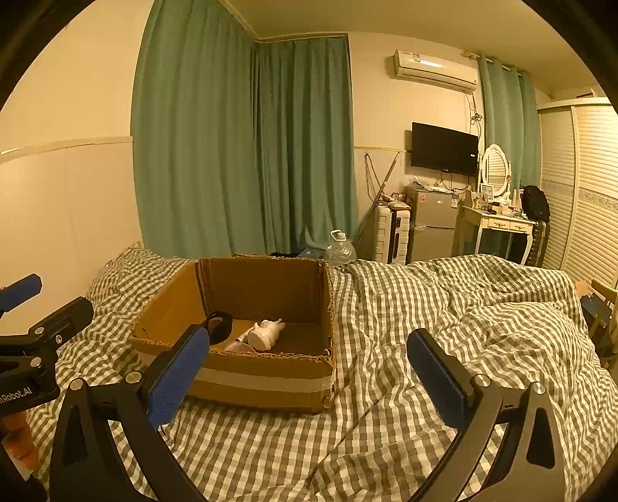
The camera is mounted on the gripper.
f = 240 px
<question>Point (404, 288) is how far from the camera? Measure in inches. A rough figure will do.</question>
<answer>approximately 21in</answer>
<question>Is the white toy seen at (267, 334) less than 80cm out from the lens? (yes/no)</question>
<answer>yes</answer>
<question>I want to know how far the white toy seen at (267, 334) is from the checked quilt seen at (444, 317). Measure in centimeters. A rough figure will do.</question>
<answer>approximately 38cm</answer>
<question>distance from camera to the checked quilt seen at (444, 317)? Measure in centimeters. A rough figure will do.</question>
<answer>approximately 45cm</answer>
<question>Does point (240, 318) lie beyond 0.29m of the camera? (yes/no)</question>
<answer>yes</answer>
